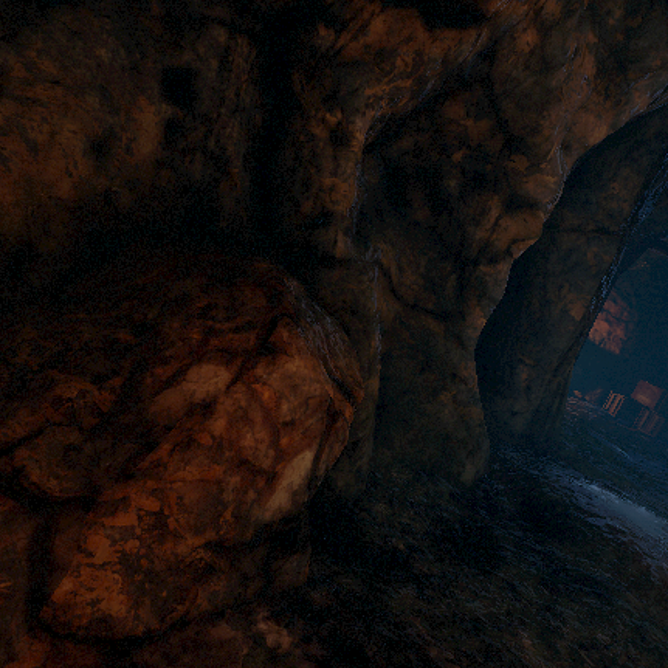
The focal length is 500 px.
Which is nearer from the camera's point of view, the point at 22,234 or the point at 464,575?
the point at 22,234

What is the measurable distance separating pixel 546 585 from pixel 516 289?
14.3 feet

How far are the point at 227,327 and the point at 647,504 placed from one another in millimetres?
6297

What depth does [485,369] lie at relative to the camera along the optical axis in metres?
6.86

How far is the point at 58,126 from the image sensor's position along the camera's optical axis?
8.57 feet

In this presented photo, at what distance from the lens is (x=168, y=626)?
187 cm

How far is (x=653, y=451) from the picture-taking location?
1127 centimetres

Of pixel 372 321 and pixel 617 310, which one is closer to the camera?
pixel 372 321

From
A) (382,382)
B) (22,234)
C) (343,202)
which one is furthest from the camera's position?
(382,382)

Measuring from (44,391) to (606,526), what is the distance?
485 cm

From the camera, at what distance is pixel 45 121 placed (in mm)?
2569

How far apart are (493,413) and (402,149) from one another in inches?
156

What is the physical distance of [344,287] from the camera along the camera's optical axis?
358 cm

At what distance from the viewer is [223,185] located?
3.35m

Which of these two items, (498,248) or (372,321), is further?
(498,248)

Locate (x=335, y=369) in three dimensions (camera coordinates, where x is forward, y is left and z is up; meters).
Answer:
(2.54, -0.01, -0.19)

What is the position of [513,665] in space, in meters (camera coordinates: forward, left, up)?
(2.41, -0.89, -1.65)

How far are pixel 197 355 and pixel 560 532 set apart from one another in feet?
12.7

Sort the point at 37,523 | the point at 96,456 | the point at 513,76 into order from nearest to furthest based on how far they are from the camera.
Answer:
the point at 37,523 → the point at 96,456 → the point at 513,76

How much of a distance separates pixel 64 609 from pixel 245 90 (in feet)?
10.1

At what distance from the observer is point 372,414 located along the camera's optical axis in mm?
3500

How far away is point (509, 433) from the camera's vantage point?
687 centimetres

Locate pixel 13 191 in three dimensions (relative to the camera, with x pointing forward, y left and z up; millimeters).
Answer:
(2419, 1545, 684)
